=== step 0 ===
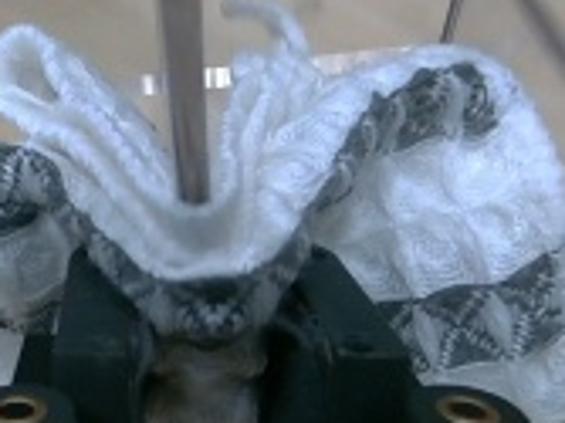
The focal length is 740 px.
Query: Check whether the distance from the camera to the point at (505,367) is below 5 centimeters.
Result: Nope.
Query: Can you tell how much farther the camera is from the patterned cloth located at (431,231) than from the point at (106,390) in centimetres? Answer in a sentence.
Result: Measured from the camera, the patterned cloth located at (431,231) sits behind the point at (106,390) by 3 centimeters.
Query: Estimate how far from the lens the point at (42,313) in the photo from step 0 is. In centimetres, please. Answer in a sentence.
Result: Looking through the camera, the point at (42,313) in the photo from step 0 is about 10 centimeters away.
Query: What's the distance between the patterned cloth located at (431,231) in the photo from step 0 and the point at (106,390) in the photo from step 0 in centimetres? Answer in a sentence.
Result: The straight-line distance between the patterned cloth located at (431,231) in the photo from step 0 and the point at (106,390) in the photo from step 0 is 5 centimeters.
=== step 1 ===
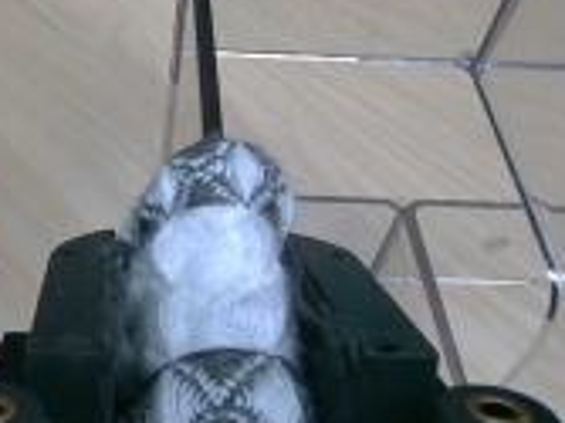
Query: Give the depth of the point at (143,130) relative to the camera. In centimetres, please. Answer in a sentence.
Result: Looking through the camera, the point at (143,130) is about 30 centimeters away.
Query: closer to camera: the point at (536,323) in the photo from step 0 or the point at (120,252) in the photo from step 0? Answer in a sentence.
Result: The nearer to the camera, of the point at (536,323) in the photo from step 0 and the point at (120,252) in the photo from step 0, is the point at (120,252) in the photo from step 0.
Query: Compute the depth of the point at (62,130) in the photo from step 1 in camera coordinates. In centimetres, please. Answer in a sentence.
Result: The point at (62,130) in the photo from step 1 appears at a camera distance of 30 centimeters.
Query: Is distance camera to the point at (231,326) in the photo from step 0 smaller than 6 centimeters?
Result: Nope.
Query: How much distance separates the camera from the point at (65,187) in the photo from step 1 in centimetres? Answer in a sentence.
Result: Along the camera's viewing axis, the point at (65,187) in the photo from step 1 is 28 centimeters out.
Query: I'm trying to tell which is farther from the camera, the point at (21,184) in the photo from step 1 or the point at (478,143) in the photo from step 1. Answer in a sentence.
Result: Between the point at (478,143) in the photo from step 1 and the point at (21,184) in the photo from step 1, the one that lies farther from the camera is the point at (478,143) in the photo from step 1.
